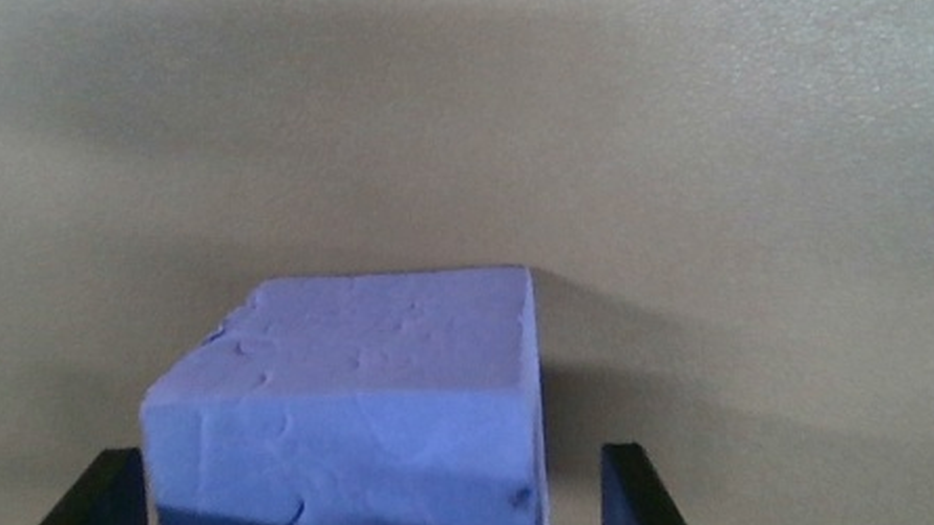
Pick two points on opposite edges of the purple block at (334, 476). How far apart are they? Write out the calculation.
True size ~ 6.1 cm
Edge pixels: (151, 486), (543, 465)
Size in the image = sqrt((543 - 151)**2 + (486 - 465)**2) = 393 px
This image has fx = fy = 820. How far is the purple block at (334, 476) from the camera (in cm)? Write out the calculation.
Depth = focal length * true size / size in the image = 820 * 6.1 / 393 = 12.7 cm
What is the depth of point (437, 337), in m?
0.138
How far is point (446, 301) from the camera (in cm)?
15.6
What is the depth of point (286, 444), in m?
0.121
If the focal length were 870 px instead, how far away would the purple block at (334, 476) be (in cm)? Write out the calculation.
Depth = focal length * true size / size in the image = 870 * 6.1 / 393 = 13.5 cm
